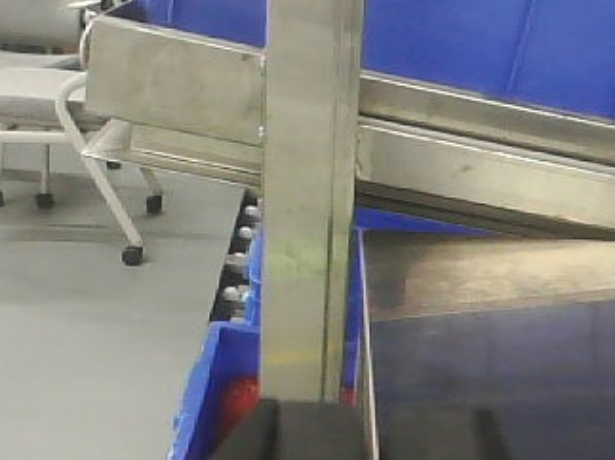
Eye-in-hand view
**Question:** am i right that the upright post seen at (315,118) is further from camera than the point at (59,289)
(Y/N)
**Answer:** N.

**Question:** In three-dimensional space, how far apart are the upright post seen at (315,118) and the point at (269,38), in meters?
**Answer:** 0.060 m.

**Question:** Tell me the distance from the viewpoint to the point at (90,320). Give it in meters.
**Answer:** 2.079 m.

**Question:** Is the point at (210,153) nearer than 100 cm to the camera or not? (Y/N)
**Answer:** Y.

